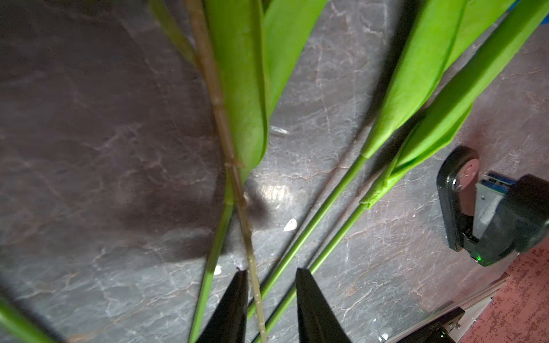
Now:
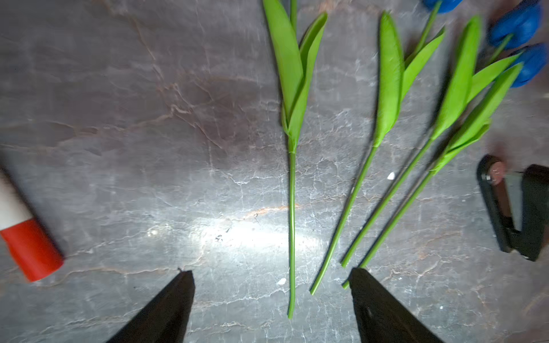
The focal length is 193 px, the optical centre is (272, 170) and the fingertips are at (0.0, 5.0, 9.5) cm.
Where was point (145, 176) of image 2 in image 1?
out of view
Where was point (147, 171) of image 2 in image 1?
out of view
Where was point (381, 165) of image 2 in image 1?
[264, 217]
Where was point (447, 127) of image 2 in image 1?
[399, 126]
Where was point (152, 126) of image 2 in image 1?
out of view
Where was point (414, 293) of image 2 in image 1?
[341, 325]
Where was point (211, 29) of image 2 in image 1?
out of view
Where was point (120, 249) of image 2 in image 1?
out of view
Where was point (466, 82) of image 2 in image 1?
[451, 21]
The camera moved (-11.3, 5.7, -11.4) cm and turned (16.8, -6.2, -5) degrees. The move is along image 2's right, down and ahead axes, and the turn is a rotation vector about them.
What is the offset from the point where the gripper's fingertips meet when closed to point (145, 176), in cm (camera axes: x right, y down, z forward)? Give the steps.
Same point in image 1: out of view, so can't triangulate
Estimated depth ≈ 15.1 cm
Right of the camera = (x − centre x) × depth / focal length = (145 − 272) × 15.1 / 193 = -9.9 cm
Down from the camera = (y − centre y) × depth / focal length = (176 − 170) × 15.1 / 193 = 0.5 cm
Offset = (right, down, depth) − fingertips = (-9.9, 0.5, 15.1) − (0.0, 5.0, 9.5) = (-9.9, -4.5, 5.6) cm
Between the fingers? no
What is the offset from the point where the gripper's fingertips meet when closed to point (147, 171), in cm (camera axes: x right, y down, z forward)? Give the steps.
Same point in image 1: out of view, so can't triangulate
Estimated depth ≈ 15.1 cm
Right of the camera = (x − centre x) × depth / focal length = (147 − 272) × 15.1 / 193 = -9.8 cm
Down from the camera = (y − centre y) × depth / focal length = (171 − 170) × 15.1 / 193 = 0.1 cm
Offset = (right, down, depth) − fingertips = (-9.8, 0.1, 15.1) − (0.0, 5.0, 9.5) = (-9.8, -4.9, 5.6) cm
Between the fingers? no
